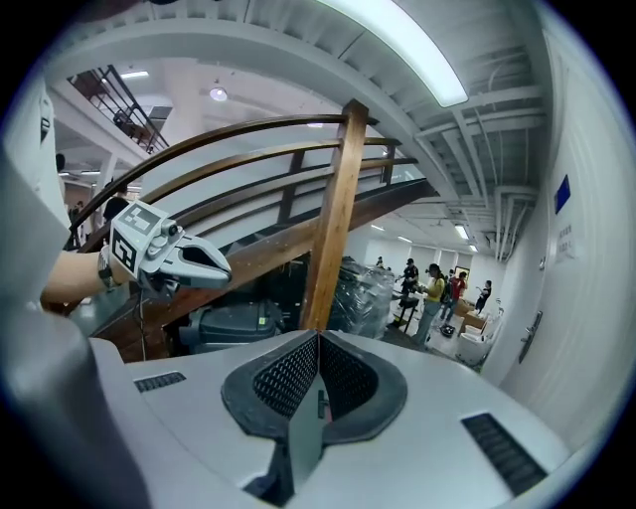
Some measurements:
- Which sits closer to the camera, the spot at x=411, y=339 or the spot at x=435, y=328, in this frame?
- The spot at x=411, y=339.
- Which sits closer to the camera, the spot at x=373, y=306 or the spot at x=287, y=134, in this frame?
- The spot at x=373, y=306.
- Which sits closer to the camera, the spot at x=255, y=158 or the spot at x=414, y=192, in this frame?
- The spot at x=255, y=158.
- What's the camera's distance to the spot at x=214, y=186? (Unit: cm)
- ~163cm.
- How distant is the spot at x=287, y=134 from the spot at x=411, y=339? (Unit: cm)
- ~387cm.
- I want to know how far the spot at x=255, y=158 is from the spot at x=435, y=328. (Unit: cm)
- ~499cm.
